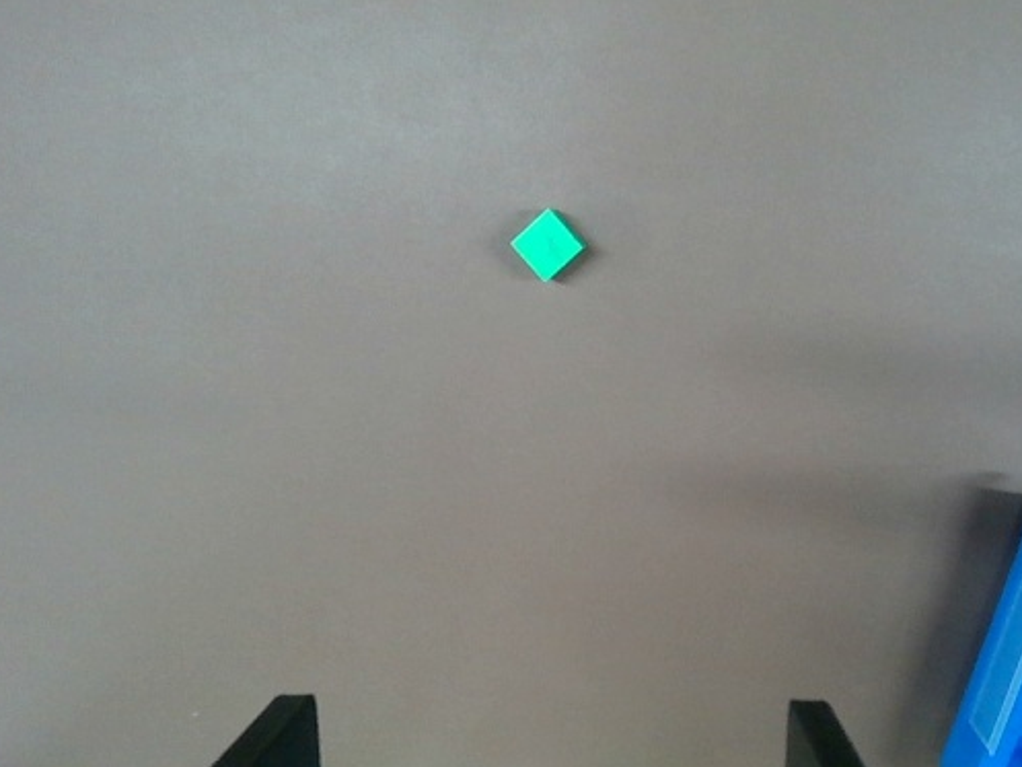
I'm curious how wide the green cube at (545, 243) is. 3.7 cm
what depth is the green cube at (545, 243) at 52.6 cm
